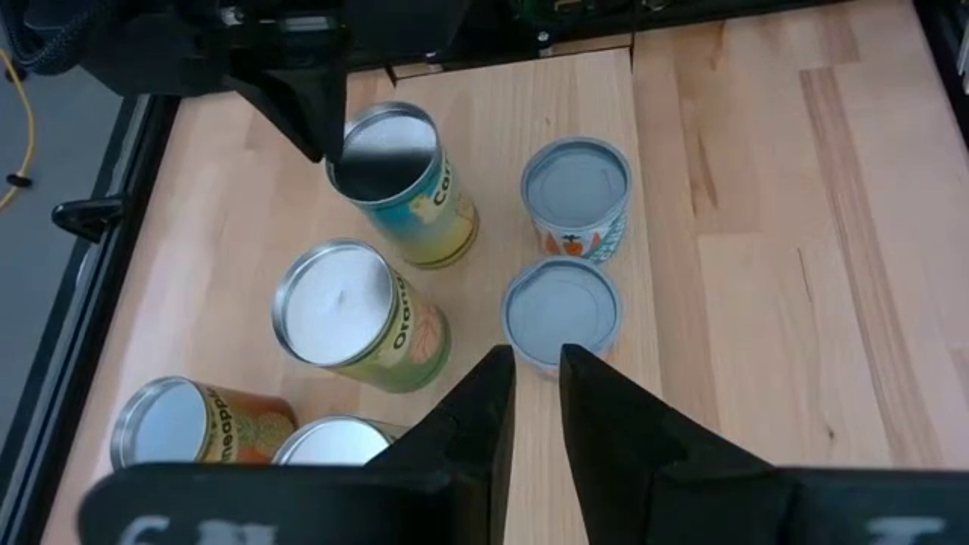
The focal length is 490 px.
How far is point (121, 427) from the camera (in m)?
0.297
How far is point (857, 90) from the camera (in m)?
0.380
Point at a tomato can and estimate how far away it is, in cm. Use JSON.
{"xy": [190, 421], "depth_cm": 29.2}
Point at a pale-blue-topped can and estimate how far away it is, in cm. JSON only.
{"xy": [391, 173], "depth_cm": 27.2}
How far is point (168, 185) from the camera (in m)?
0.502
